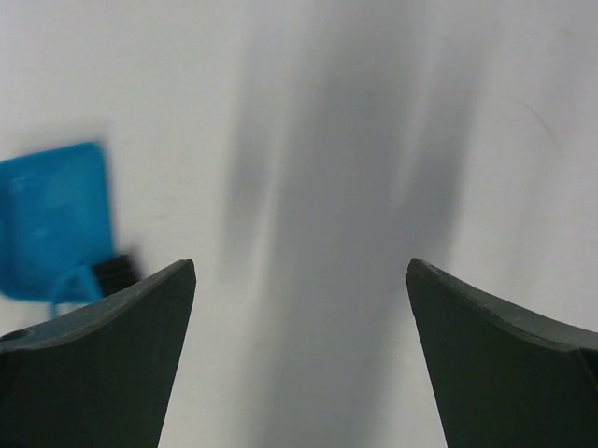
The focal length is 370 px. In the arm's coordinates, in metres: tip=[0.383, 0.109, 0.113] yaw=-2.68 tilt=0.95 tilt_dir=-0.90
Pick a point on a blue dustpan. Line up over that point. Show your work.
Blue dustpan: at (54, 209)
Where the gripper would land: (342, 256)
Gap right in the image ≈ -0.243 m
Gap up in the image ≈ 0.038 m
Image right, in the arm's axes = (cos(yaw), sin(yaw)) = (cos(-2.68), sin(-2.68)) = (-0.895, -0.445)
Image up, in the arm's axes = (-sin(yaw), cos(yaw)) = (0.445, -0.895)
Move = gap right × image right + gap up × image up = -0.243 × (-0.895, -0.445) + 0.038 × (0.445, -0.895) = (0.234, 0.074) m
New position = tip + move = (0.383, 0.109) + (0.234, 0.074) = (0.617, 0.183) m
Distance to move = √(0.234² + 0.074²) = 0.245 m
Lined up before moving (within 0.02 m)? 0.245 ≥ 0.02, so no
